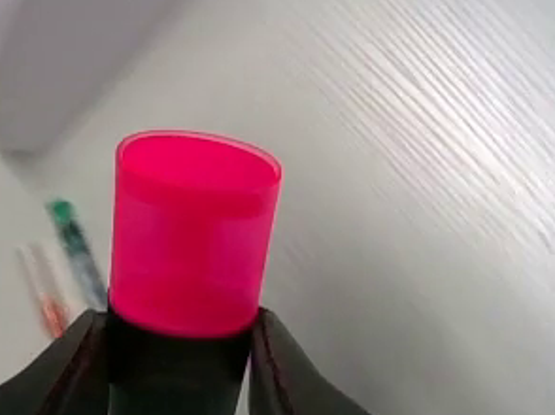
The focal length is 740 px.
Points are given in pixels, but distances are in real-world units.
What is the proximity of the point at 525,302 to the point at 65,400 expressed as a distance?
0.235 metres

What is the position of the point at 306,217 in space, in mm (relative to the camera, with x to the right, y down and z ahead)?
(12, 5, 316)

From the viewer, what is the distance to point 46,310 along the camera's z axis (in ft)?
1.116

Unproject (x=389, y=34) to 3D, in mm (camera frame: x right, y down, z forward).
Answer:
(45, -71, 312)

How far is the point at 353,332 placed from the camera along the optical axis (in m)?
0.309

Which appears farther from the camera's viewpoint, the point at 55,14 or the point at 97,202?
the point at 97,202

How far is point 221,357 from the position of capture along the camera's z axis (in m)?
0.114

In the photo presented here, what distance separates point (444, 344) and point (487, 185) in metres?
0.065

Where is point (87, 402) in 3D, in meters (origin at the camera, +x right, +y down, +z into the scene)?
(-0.024, 0.025, 0.092)

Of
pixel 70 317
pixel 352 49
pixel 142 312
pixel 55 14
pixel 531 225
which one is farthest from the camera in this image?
pixel 70 317

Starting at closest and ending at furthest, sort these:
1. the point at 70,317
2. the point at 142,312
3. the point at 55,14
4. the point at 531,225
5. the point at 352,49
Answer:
the point at 142,312 < the point at 55,14 < the point at 531,225 < the point at 352,49 < the point at 70,317

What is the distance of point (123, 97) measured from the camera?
34.0 cm

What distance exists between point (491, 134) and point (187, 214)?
209mm

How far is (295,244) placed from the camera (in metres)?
0.317

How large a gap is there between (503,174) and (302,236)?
0.273 feet

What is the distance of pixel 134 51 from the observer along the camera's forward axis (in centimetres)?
33.3

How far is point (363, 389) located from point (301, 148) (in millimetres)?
104

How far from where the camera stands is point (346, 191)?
313 mm

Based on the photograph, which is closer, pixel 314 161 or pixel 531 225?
pixel 531 225

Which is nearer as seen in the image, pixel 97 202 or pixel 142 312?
pixel 142 312

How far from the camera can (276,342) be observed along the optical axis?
122 mm

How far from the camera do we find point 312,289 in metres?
0.314

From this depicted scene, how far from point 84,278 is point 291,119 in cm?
11.9
